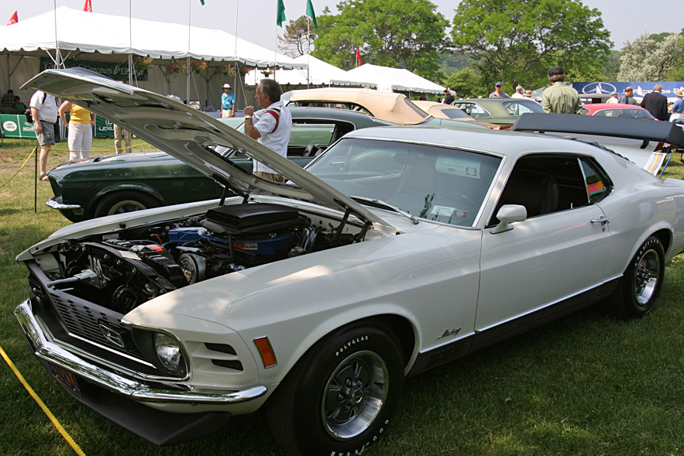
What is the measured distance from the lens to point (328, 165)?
13.8 ft

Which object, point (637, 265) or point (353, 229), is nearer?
point (353, 229)

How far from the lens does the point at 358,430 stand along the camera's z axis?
277 centimetres

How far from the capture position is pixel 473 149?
11.9ft

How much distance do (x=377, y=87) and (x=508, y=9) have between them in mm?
24185

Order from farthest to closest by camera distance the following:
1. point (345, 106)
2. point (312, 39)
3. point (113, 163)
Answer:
point (312, 39) > point (345, 106) > point (113, 163)

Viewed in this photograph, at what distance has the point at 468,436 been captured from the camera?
2954 mm

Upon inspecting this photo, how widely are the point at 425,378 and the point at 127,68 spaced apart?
21.6 metres

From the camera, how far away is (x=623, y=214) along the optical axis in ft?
13.6

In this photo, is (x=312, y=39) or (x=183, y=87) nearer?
(x=183, y=87)

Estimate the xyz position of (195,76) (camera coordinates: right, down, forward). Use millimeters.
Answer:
(-6481, -6725, 25825)

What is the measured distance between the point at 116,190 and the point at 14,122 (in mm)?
13306

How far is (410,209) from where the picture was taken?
11.5 ft

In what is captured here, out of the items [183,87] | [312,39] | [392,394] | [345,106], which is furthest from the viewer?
[312,39]

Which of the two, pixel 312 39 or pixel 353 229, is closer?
pixel 353 229

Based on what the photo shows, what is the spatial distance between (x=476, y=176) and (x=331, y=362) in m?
1.59

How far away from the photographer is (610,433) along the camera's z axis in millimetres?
3017

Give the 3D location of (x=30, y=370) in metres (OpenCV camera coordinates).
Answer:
(-1.88, 0.86, 3.50)

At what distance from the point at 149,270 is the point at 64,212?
3791 mm

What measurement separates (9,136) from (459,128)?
1658 cm

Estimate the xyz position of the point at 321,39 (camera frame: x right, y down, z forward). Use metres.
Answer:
(-2.00, -18.14, 55.95)

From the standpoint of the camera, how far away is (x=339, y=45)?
55.5 metres

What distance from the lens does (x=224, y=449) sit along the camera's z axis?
2799 millimetres
